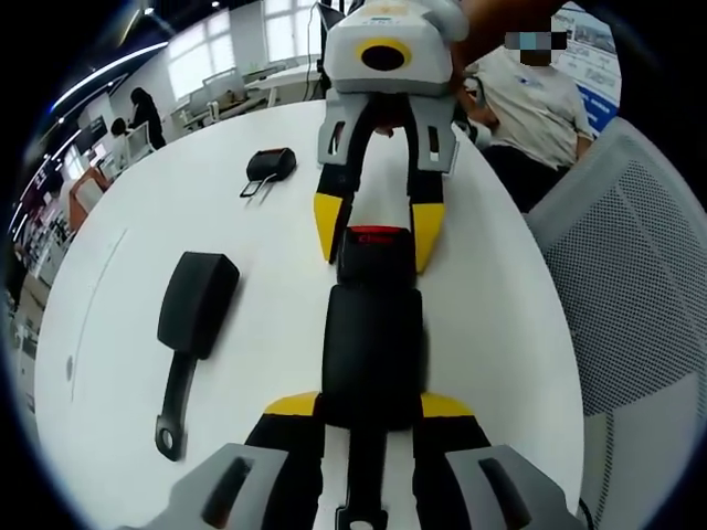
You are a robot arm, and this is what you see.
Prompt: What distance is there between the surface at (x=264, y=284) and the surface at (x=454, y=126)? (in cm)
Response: Approximately 44.0 centimeters.

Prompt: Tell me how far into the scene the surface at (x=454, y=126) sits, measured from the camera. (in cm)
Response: Approximately 35.4 centimeters.

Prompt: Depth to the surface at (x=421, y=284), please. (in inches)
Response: Approximately 6.5 inches.

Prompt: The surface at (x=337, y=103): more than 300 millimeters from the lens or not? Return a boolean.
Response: False

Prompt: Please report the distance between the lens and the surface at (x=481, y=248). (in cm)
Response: Approximately 18.4 centimeters.

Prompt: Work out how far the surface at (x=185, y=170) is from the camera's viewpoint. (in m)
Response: Approximately 0.292 meters.

